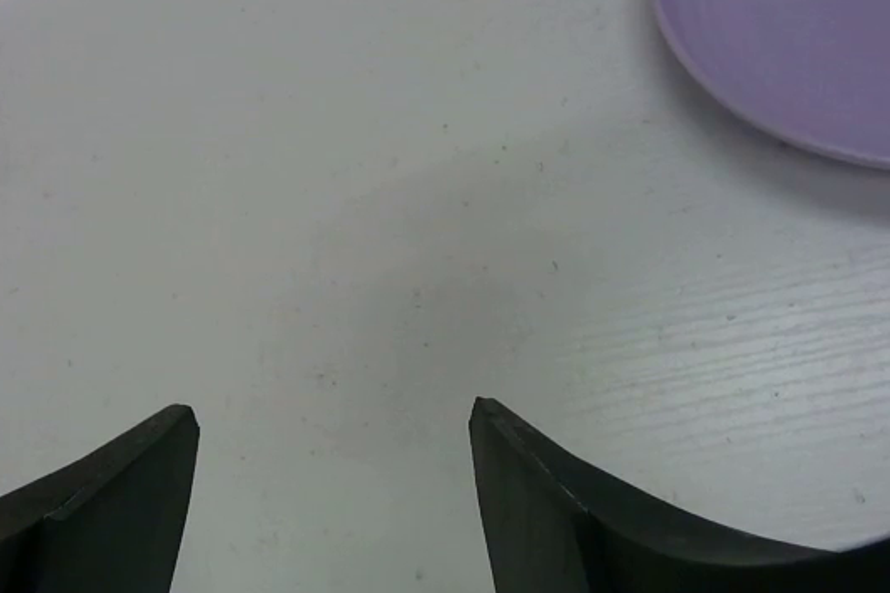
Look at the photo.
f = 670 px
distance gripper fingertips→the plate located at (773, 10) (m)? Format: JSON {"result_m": 0.230}
